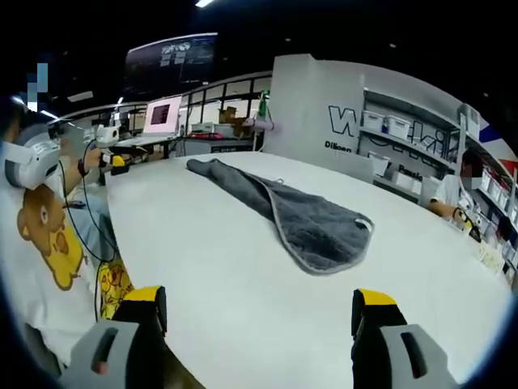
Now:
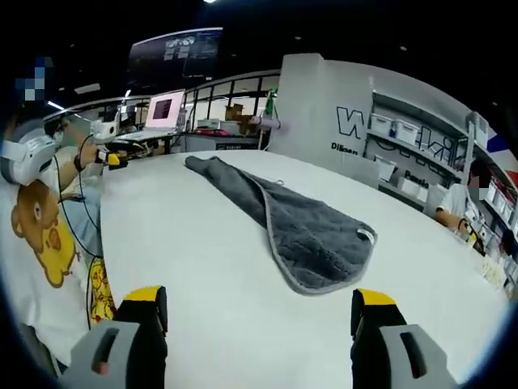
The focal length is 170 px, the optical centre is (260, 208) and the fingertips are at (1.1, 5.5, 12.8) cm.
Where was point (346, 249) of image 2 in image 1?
[346, 237]
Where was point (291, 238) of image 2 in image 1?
[297, 227]
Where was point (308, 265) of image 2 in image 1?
[315, 250]
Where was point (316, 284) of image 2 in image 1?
[324, 265]
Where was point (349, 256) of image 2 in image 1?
[349, 242]
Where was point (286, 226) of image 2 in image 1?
[292, 218]
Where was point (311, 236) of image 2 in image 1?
[315, 224]
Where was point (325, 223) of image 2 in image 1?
[325, 215]
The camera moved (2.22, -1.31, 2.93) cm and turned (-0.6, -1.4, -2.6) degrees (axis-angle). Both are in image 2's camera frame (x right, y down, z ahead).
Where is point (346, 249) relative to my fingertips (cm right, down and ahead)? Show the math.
Same point in image 1: (346, 237)
Lens distortion: too large to triangulate
Estimated depth ≈ 27.8 cm
Right of the camera ≈ 15.7 cm
Down from the camera ≈ 7.5 cm
Offset = (right, down, depth) − fingertips = (15.7, 7.5, 27.8) − (1.1, 5.5, 12.8) = (14.6, 2.0, 15.0) cm
Would the fingertips close on that exact spot? no
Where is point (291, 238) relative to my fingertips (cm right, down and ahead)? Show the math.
Same point in image 1: (297, 227)
Lens distortion: small
With the camera's turn undone = (297, 227) rotated by (0.6, 1.4, 2.6) degrees = (300, 227)
Disparity in y = 227 − 238 = -11 px
Pixels from centre = 227 − 208 = 19 px
Depth = (focal length × move down − pixels from centre × move ahead) ÷ disparity = (170 × (-1.31) − 19 × 2.93) ÷ (-11) = (-222.7 − 55.67) ÷ (-11) = -278.37 ÷ (-11) = 25.3 cm
Right of the camera ≈ 4.8 cm
Down from the camera ≈ 4.6 cm
Offset = (right, down, depth) − fingertips = (4.8, 4.6, 25.3) − (1.1, 5.5, 12.8) = (3.7, -0.9, 12.5) cm
Would the fingertips close on that exact spot? no
